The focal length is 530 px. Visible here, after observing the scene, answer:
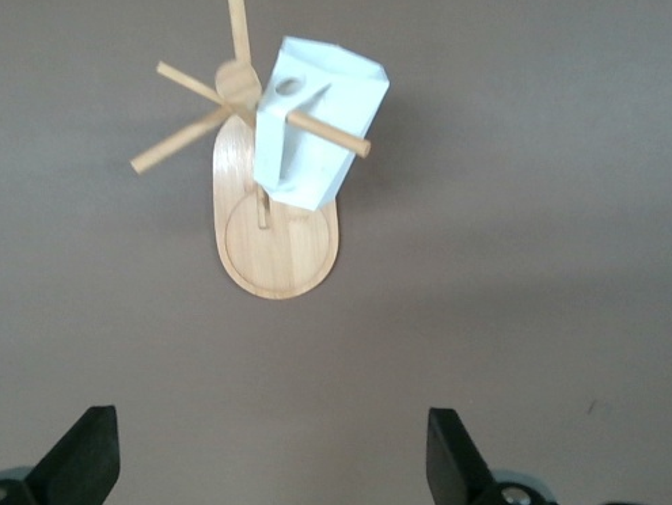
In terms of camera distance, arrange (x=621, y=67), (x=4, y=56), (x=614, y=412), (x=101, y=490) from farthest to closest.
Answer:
(x=614, y=412) → (x=621, y=67) → (x=4, y=56) → (x=101, y=490)

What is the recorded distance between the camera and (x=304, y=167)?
36.7 centimetres

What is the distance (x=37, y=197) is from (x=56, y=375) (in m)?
0.21

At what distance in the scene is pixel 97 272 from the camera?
0.59 meters

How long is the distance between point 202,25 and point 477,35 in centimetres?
30.4

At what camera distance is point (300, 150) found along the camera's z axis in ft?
1.16

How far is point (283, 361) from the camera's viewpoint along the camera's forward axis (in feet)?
2.04

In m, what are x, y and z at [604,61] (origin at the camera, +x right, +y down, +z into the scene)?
(0.300, -0.214, 0.598)

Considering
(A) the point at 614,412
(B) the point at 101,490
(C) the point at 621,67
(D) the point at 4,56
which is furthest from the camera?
(A) the point at 614,412

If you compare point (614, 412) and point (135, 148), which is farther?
point (614, 412)

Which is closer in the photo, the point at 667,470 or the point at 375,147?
the point at 375,147

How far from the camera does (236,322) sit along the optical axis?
612 mm

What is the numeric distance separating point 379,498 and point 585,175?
45.4 centimetres

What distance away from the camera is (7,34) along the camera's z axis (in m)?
0.56

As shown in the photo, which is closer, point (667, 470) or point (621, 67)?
point (621, 67)

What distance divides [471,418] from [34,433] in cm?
52.7

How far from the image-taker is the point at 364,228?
1.990 ft

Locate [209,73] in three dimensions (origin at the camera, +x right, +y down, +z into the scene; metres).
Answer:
(-0.141, -0.199, 0.574)

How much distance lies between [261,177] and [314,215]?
22.7cm

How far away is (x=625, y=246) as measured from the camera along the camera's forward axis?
62.6 cm

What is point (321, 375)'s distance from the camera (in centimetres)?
62.6

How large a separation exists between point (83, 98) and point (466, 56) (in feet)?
1.41

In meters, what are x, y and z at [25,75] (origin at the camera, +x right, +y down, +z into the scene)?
(-0.349, -0.199, 0.562)
